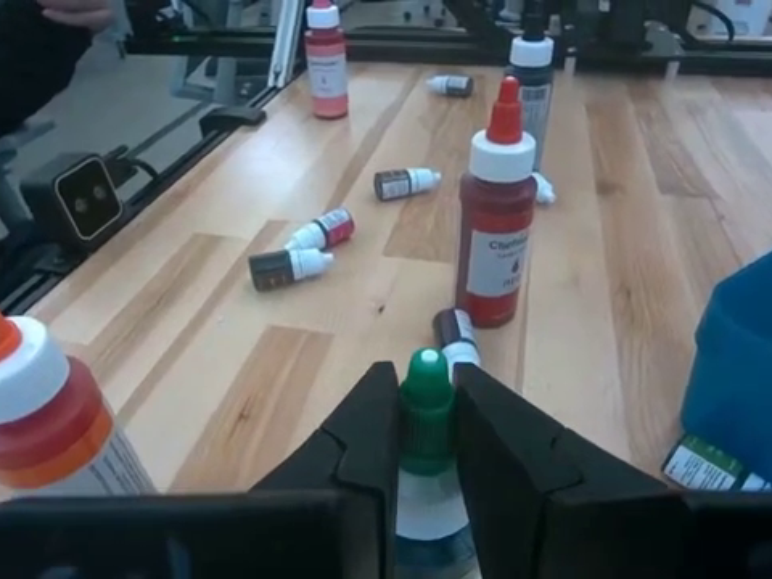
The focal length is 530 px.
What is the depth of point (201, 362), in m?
0.26
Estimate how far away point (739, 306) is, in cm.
20.9
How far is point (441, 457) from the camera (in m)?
0.10
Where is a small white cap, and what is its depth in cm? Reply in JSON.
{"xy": [529, 50], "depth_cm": 34.7}
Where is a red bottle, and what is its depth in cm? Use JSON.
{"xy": [497, 185], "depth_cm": 22.4}
